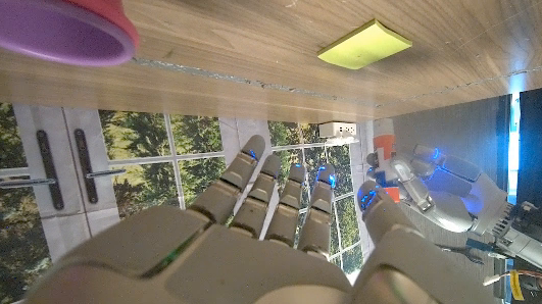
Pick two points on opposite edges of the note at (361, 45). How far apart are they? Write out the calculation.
Physical span ~ 8.2 cm
Edge pixels: (325, 61), (394, 32)
Span in pixels = sqrt((394 - 325)**2 + (61 - 32)**2) = 75 px
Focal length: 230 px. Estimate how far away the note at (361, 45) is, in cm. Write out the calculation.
Distance from the camera = focal length * physical span / span in pixels = 230 * 8.2 / 75 = 25.1 cm
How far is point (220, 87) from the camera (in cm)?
35.8
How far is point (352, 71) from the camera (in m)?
0.34
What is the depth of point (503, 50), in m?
0.31
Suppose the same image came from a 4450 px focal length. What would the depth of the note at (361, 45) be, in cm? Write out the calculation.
Distance from the camera = focal length * physical span / span in pixels = 4450 * 8.2 / 75 = 486.5 cm
